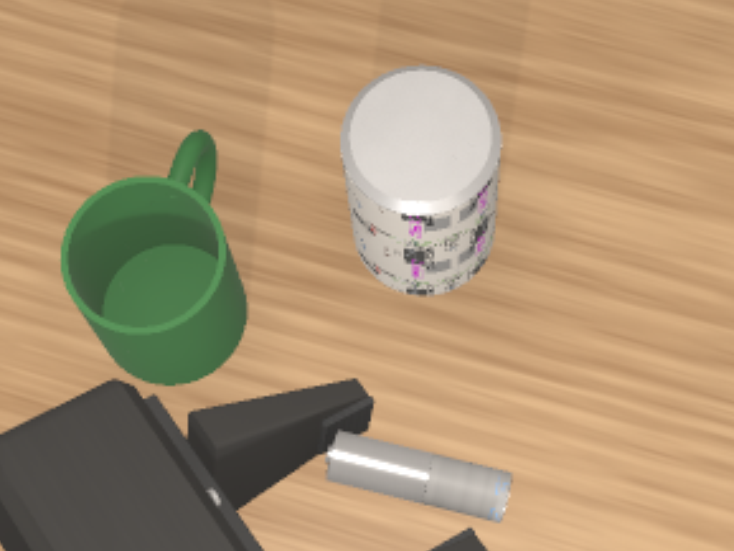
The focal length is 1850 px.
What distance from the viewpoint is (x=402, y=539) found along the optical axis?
827 millimetres

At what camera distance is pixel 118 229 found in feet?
2.717

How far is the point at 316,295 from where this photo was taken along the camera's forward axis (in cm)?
86.2

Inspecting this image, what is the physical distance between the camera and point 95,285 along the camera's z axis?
2.753ft

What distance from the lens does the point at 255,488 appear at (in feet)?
1.706
